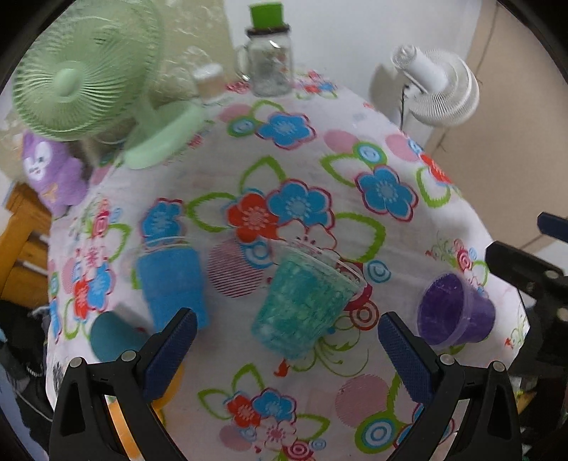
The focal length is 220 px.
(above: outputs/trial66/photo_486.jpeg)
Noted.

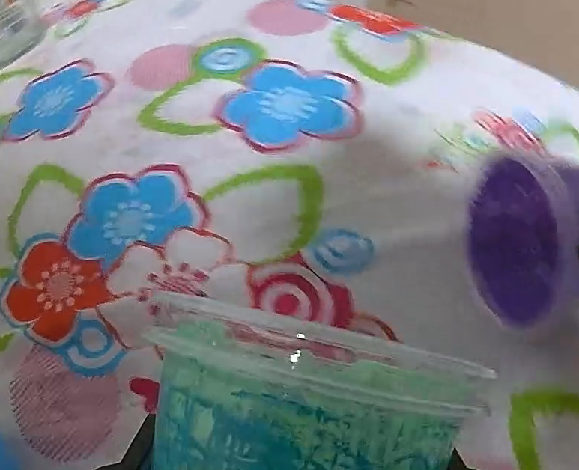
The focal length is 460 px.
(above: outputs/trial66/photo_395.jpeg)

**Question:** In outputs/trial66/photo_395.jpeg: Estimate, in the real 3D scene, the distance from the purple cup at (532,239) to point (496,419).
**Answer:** Just about 0.076 metres.

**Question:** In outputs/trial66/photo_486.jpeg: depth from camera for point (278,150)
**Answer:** Around 0.277 metres.

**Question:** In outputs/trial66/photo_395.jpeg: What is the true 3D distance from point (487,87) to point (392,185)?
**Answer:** They're about 0.110 metres apart.

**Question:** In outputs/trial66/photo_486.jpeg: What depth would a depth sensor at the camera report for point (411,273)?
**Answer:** Close to 0.208 metres.

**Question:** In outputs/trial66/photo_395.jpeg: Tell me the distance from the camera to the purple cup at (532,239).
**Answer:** Somewhere near 0.163 metres.

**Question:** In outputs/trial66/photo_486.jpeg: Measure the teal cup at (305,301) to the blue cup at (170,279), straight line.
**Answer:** ~0.110 metres

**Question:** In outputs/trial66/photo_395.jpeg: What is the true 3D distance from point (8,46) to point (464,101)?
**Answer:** ~0.367 metres

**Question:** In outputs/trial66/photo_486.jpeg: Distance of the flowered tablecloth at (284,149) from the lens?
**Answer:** I'd say 0.277 metres.

